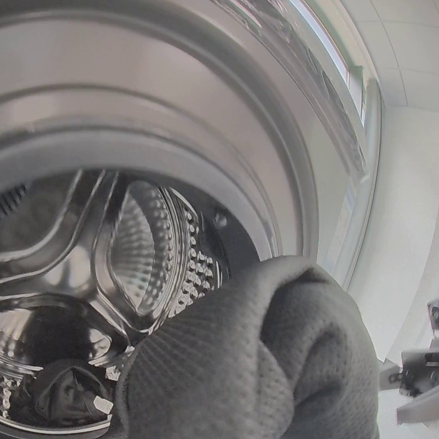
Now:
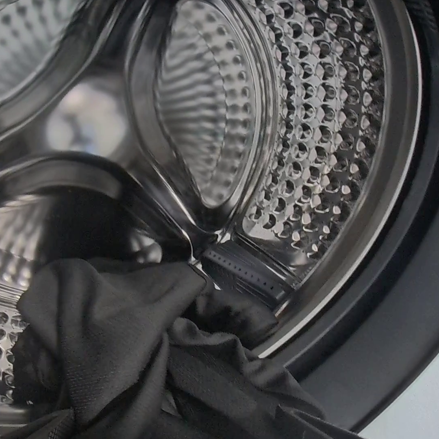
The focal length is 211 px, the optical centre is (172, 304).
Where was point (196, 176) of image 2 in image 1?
[132, 297]
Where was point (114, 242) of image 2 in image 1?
[77, 335]
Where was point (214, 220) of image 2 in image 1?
[144, 322]
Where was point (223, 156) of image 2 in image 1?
[151, 286]
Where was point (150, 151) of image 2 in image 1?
[102, 288]
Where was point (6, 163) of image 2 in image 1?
[19, 289]
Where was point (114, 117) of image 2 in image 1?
[83, 270]
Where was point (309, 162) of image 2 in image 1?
[198, 292]
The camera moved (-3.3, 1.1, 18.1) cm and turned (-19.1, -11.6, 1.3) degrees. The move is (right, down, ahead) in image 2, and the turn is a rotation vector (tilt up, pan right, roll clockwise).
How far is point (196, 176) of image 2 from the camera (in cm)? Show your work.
In image 1: (132, 297)
Lens distortion: too large to triangulate
Depth ≈ 25.8 cm
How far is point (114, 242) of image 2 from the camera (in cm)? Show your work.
In image 1: (77, 335)
Lens distortion: too large to triangulate
Depth ≈ 27.2 cm
